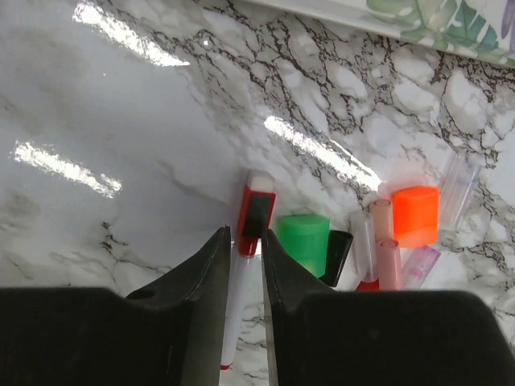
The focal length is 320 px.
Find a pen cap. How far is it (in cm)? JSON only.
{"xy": [462, 178], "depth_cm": 18.7}
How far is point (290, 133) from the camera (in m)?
0.152
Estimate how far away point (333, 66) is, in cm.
14.8
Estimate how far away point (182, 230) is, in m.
0.153
